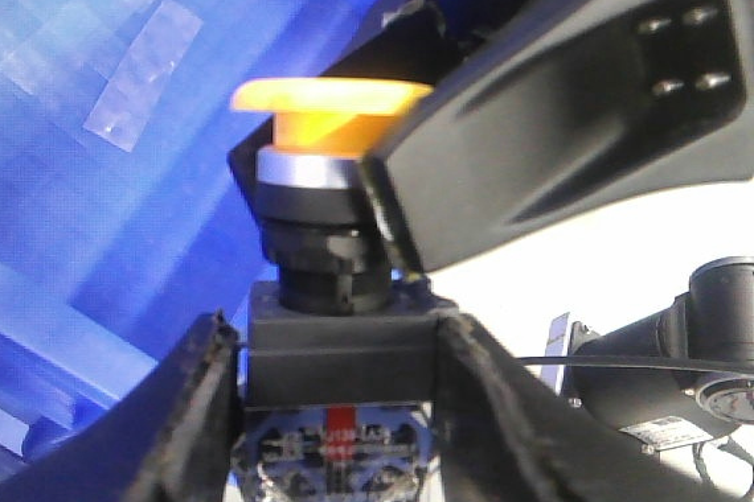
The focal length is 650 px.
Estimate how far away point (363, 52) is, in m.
0.18
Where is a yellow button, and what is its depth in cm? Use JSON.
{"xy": [326, 115], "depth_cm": 10.4}
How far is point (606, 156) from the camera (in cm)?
11.4
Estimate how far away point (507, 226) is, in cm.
11.0
